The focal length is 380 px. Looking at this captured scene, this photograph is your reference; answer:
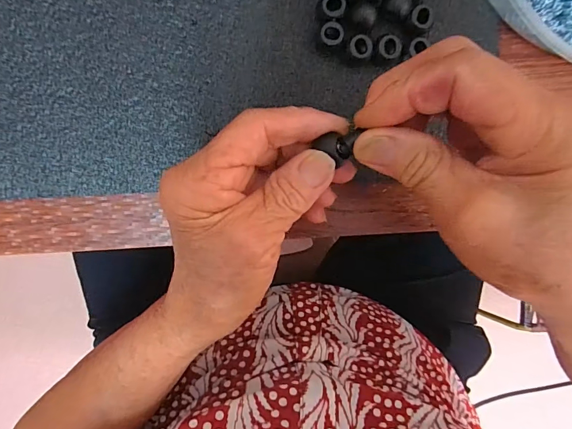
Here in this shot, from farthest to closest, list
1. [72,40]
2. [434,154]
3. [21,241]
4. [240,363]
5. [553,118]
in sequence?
[240,363] > [21,241] > [72,40] > [434,154] > [553,118]

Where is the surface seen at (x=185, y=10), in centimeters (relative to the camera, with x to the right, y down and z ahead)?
(-6.2, -12.7, 22.7)

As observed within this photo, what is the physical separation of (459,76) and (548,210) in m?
0.06

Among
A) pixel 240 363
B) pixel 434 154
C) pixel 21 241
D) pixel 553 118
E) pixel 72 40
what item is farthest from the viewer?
pixel 240 363

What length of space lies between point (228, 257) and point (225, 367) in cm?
16.7

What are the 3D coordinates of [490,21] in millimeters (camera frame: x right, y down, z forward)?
(129, -122, 241)

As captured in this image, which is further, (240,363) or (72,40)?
(240,363)

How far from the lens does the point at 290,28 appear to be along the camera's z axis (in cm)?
23.3

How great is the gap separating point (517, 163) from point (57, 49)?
254mm

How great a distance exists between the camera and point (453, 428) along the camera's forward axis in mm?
247

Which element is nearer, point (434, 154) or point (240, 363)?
point (434, 154)

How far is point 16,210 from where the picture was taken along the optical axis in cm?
24.7

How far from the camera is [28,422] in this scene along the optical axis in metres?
0.25

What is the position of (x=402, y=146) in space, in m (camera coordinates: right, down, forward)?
(0.048, -0.029, 0.160)

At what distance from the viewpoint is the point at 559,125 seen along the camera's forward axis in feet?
0.41

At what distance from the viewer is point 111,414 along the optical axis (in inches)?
9.00

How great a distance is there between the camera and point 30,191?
237mm

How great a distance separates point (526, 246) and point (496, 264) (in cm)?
1.3

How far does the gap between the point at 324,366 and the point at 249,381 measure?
54mm

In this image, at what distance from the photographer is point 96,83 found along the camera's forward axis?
0.23 meters

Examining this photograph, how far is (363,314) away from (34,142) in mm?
278

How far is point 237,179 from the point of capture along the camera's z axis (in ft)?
0.52

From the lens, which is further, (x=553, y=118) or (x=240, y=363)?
(x=240, y=363)
